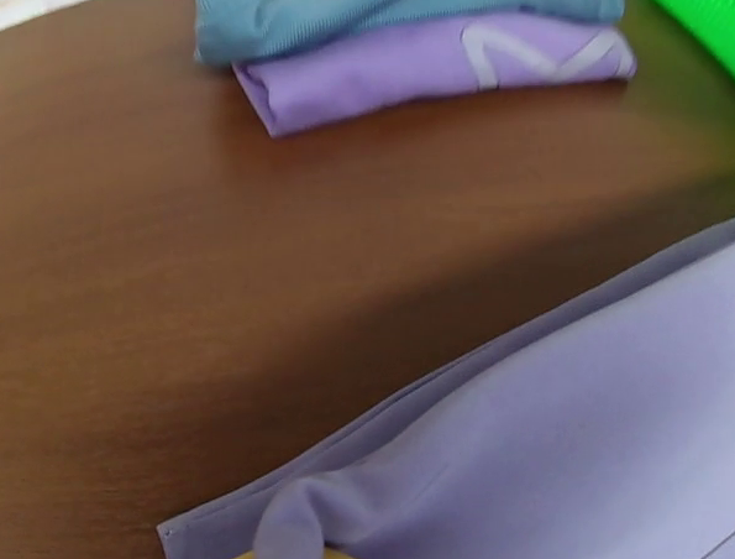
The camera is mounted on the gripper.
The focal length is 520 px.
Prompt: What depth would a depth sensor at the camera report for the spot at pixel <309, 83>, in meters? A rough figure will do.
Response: 0.21 m

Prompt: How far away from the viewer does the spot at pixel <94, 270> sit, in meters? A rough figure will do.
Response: 0.18 m

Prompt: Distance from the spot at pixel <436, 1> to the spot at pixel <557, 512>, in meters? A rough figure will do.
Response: 0.22 m

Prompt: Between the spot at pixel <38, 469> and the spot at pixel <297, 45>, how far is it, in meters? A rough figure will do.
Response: 0.20 m

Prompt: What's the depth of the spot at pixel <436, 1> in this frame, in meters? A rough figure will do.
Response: 0.22 m

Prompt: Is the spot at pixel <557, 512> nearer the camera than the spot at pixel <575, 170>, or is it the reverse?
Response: the spot at pixel <557, 512>

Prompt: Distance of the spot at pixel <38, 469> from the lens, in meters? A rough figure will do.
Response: 0.14 m

